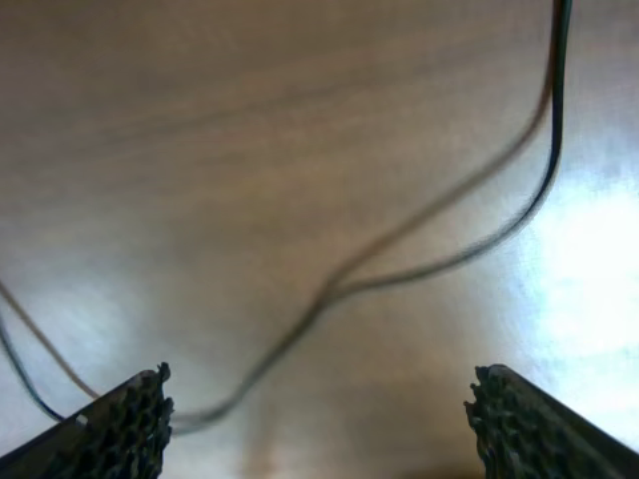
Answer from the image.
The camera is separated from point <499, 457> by 3.4in.
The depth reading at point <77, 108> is 8.9in.
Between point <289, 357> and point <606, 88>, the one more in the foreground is point <606, 88>.
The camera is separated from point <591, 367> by 11.1in.
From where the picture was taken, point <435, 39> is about 7.8in away.
